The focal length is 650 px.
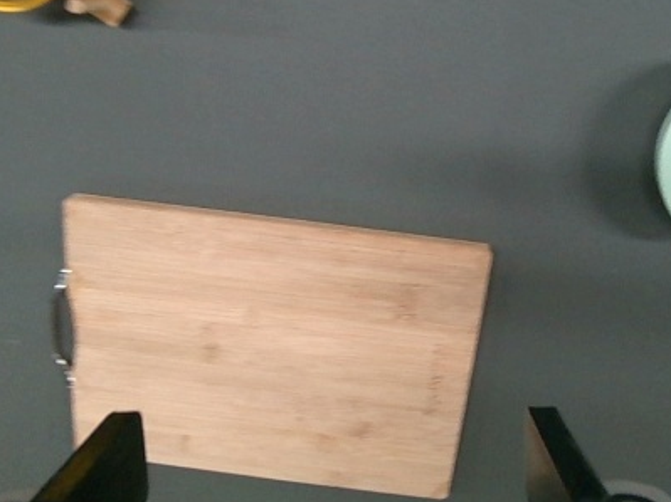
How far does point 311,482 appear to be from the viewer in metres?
0.589

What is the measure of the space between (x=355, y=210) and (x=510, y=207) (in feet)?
0.389

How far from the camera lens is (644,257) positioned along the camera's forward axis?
0.492 m

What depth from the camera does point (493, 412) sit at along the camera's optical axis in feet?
1.825

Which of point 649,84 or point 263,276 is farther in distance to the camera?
point 263,276

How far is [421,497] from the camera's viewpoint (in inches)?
23.43

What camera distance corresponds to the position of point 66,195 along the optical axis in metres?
0.527

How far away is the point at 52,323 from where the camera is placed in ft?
1.863

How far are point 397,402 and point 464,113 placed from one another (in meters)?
0.244

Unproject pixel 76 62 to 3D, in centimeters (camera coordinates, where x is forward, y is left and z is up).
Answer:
(48.7, 19.2, 14.0)

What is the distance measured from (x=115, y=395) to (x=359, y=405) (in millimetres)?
209

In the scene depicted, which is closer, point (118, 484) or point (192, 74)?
point (118, 484)

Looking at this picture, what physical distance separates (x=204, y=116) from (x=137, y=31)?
3.04 inches

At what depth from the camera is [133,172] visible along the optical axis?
0.513 metres

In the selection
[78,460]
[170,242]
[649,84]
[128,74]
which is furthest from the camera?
[170,242]

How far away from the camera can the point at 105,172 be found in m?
0.515

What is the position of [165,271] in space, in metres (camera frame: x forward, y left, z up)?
(0.528, 0.133, -0.015)

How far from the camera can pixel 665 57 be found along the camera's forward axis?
0.437 metres

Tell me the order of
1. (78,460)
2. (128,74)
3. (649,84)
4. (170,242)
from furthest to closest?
1. (170,242)
2. (128,74)
3. (649,84)
4. (78,460)

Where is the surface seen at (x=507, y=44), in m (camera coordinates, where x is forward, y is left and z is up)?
(0.447, -0.122, 0.147)

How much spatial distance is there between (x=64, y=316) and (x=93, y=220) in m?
0.099

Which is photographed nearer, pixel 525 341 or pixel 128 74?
pixel 128 74

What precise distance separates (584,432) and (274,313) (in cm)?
28.2
